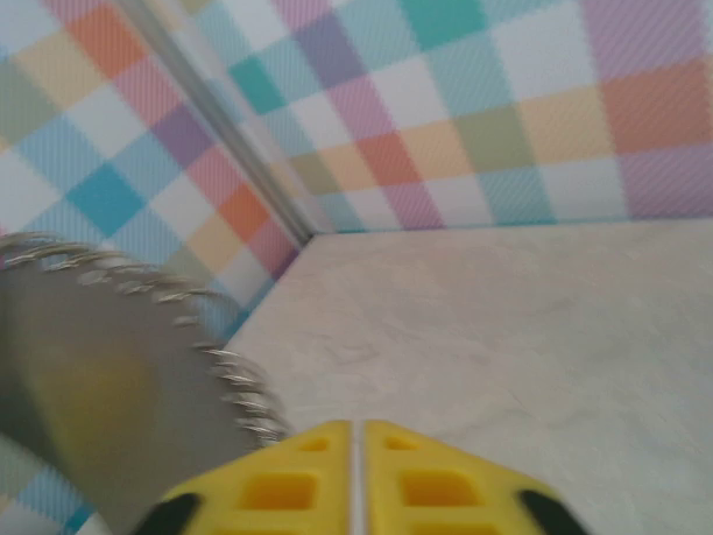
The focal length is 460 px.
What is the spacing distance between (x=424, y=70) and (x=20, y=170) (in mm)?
566

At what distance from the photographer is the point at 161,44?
29.32 inches

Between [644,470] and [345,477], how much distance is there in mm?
374

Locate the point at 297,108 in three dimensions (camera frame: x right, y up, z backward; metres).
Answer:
(-0.093, 0.251, -0.725)

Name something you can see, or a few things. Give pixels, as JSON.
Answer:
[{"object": "chain", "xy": [232, 384]}]

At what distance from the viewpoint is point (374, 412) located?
1.697 feet

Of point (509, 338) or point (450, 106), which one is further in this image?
point (450, 106)

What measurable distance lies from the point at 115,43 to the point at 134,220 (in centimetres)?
27.9

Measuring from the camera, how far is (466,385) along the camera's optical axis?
482 mm

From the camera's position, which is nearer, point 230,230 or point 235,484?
point 235,484

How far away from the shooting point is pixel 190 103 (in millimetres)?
800

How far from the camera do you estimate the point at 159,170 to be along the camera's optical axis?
0.764 metres

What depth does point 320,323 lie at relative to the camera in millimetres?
696

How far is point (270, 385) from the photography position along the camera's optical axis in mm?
649

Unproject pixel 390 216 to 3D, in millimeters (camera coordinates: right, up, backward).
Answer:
(59, 89, -798)

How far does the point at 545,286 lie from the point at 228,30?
573mm

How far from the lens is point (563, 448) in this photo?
0.386 metres

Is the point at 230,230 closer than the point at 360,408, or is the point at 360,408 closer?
the point at 360,408
